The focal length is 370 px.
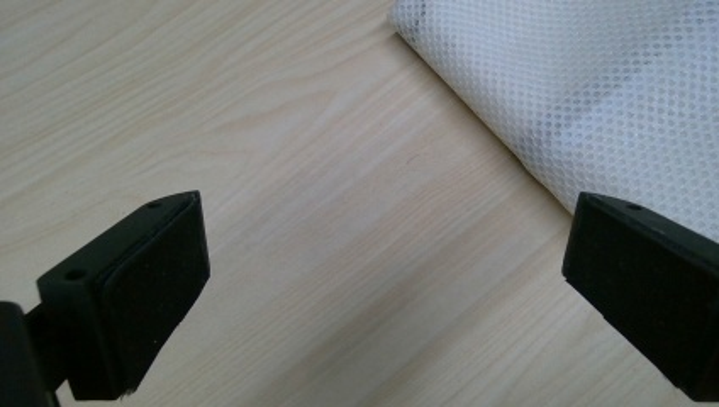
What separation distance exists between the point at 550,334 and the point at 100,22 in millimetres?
307

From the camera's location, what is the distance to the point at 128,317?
0.062m

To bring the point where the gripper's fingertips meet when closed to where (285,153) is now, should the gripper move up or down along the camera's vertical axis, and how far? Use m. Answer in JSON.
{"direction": "up", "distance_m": 0.029}

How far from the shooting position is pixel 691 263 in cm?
6.2

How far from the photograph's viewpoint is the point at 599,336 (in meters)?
0.164

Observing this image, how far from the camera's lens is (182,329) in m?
0.167

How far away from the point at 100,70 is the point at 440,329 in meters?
0.239

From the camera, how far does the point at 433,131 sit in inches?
7.85

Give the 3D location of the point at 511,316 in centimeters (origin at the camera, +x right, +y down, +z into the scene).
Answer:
(6.9, 5.1, 16.7)

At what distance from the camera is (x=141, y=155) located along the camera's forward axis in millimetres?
197

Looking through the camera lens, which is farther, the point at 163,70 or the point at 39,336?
the point at 163,70

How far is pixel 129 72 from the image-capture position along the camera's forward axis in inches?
8.49

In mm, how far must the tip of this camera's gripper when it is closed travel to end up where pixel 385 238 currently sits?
71

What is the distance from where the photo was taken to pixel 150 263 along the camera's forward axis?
6.8 cm

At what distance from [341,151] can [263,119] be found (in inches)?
1.89

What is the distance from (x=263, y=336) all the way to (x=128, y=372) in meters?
0.109

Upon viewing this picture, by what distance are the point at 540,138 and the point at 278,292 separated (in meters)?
0.149

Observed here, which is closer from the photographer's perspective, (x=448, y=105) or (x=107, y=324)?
(x=107, y=324)

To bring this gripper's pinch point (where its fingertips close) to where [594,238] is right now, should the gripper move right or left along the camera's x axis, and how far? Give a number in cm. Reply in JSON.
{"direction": "right", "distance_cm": 4.2}

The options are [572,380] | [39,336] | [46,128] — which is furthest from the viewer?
[46,128]

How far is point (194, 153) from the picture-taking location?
197mm

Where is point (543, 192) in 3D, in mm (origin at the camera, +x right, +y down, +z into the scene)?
(94, -6, 187)

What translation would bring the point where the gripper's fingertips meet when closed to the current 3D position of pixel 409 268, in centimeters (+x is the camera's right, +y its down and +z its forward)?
(1.4, 2.9, 6.4)

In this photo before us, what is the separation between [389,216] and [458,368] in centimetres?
7.6

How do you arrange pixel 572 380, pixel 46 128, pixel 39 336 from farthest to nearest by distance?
1. pixel 46 128
2. pixel 572 380
3. pixel 39 336

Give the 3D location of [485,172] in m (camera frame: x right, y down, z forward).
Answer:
(0.065, -0.016, 0.191)

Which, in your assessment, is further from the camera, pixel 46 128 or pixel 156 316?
pixel 46 128
